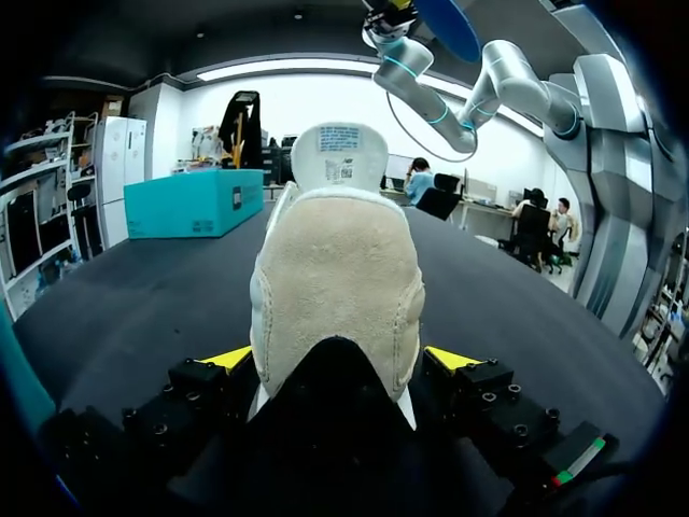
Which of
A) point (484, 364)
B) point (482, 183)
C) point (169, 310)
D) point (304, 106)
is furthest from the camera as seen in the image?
point (482, 183)

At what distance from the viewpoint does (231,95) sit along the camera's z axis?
2.447 m

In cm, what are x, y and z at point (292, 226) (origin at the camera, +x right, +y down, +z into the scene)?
(-1.8, -1.3, 7.8)

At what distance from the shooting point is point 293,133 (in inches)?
108.54

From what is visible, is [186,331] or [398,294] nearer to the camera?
[398,294]

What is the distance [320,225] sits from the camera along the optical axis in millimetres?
78

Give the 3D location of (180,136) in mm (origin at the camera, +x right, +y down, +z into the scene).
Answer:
(-2624, -2069, 2544)

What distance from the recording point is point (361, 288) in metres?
0.078

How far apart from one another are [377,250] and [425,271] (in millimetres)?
264

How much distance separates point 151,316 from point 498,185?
4.501 m

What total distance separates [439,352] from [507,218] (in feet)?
14.507

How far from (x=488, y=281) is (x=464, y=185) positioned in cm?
341.7

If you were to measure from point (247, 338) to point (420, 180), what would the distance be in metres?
2.368

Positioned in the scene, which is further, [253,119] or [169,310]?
[253,119]

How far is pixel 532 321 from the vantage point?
0.649 feet

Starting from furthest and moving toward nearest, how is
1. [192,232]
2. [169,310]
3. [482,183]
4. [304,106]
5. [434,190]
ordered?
[482,183] → [304,106] → [434,190] → [192,232] → [169,310]

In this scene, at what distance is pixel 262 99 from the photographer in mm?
2527

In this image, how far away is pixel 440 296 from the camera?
9.93 inches

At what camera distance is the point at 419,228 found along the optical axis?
60.6cm

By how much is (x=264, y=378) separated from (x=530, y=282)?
0.429 m

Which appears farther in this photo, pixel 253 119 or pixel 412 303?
pixel 253 119

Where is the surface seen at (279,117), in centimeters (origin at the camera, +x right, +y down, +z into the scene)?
(-89.4, -206.9, 265.6)

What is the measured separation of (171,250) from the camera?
0.336 metres
